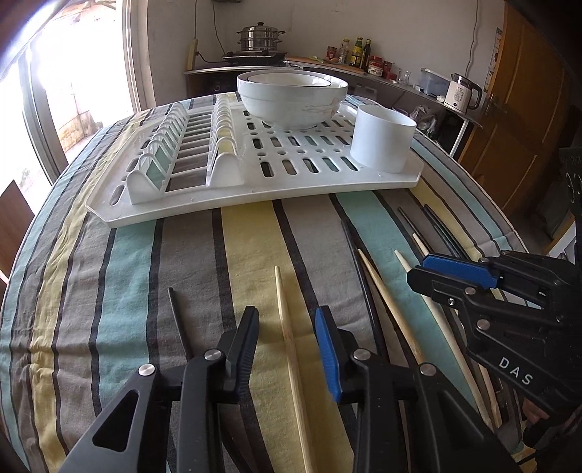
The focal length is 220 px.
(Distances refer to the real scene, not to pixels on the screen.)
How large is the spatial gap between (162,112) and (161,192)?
13.42 inches

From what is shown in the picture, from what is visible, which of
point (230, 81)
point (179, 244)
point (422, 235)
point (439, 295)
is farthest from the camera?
point (230, 81)

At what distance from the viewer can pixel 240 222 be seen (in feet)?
0.569

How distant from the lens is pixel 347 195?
0.670ft

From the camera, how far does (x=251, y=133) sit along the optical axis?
26.7 cm

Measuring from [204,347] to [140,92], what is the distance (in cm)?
143.5

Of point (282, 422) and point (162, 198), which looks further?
point (162, 198)

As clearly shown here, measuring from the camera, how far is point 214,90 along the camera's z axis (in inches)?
45.33

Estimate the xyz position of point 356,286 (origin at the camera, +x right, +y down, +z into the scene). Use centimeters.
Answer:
(4.6, 2.2, 14.8)

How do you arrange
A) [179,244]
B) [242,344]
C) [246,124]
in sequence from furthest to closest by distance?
[246,124] > [179,244] > [242,344]

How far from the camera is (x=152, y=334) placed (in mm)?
114

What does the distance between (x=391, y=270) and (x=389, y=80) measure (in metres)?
1.471

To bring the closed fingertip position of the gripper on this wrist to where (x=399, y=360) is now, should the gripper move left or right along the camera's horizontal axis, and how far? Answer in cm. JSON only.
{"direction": "right", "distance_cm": 7.0}

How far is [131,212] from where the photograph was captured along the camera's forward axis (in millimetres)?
158

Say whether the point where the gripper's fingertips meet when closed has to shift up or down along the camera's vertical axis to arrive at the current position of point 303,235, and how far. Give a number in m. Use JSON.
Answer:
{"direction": "up", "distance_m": 0.050}

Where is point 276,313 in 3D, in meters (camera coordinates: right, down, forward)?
(-0.007, 0.035, 0.133)

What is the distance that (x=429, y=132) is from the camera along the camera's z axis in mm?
1182

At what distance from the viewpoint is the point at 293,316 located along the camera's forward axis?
5.23 inches

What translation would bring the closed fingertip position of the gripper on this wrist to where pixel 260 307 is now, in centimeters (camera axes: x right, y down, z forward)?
(-1.7, -0.3, 0.4)

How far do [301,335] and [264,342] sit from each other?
2.2 cm

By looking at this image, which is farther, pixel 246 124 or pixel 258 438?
pixel 246 124

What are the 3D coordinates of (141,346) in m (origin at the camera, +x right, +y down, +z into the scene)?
(-0.091, 0.057, 0.109)

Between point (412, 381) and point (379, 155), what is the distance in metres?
0.215

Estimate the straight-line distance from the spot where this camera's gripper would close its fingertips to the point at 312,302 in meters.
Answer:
0.018

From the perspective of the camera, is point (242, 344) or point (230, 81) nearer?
point (242, 344)

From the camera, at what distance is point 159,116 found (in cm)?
33.4

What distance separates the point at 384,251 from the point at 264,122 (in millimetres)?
238
